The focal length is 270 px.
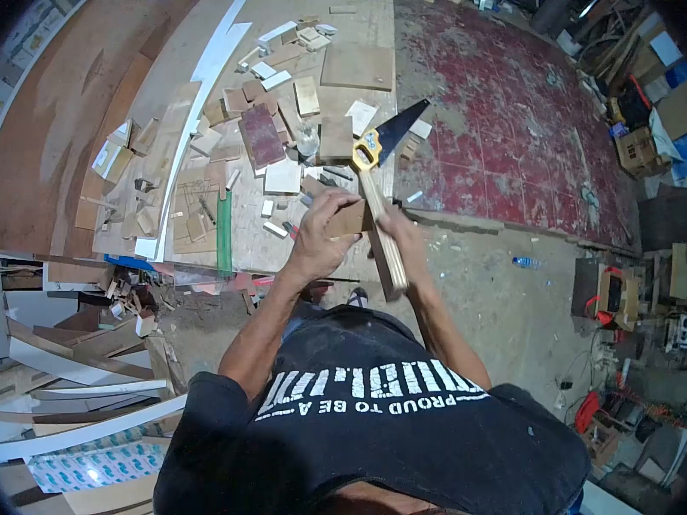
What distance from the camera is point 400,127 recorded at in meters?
0.76

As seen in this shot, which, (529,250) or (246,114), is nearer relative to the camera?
(246,114)

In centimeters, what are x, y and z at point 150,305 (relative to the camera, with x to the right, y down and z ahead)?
(-125.7, 30.4, 136.7)

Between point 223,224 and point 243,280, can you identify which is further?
point 243,280

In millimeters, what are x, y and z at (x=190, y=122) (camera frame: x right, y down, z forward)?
(-529, -477, 718)

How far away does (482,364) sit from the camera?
0.36 m

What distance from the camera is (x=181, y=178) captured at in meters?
0.74

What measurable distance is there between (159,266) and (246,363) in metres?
0.70

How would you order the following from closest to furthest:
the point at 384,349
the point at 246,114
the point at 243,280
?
the point at 384,349
the point at 246,114
the point at 243,280

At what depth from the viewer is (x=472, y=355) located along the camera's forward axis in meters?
0.36

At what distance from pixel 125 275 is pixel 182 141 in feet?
3.53

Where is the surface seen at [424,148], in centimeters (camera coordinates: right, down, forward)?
(46.7, -63.1, 138.3)

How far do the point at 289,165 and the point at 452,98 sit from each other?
1.36 m

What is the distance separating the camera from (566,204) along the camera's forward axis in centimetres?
141.8

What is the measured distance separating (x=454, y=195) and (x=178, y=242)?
1.35m

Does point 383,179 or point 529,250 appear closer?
point 383,179

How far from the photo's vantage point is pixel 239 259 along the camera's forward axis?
733 millimetres

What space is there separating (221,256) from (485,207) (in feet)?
4.55

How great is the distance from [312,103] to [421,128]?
903mm

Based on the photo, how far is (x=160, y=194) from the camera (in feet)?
2.27

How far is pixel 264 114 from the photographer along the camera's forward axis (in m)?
0.72

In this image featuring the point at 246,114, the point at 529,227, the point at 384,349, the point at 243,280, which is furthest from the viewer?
the point at 529,227

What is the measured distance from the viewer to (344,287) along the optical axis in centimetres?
146.2
